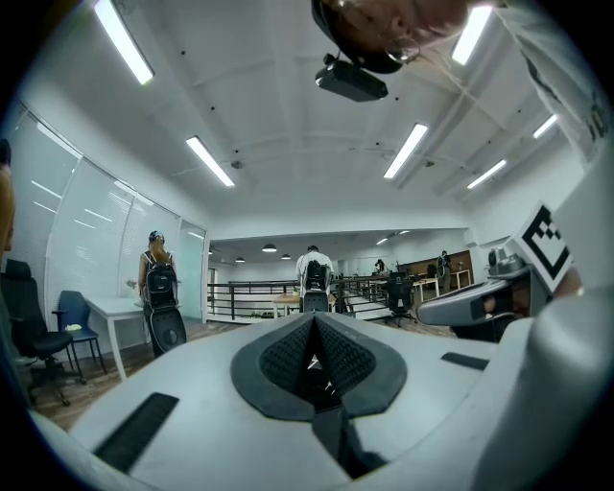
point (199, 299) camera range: 297 centimeters
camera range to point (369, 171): 348 centimeters
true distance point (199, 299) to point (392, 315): 467 centimeters
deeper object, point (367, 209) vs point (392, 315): point (367, 209)
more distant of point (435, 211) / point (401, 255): point (401, 255)
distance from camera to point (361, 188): 379 centimeters
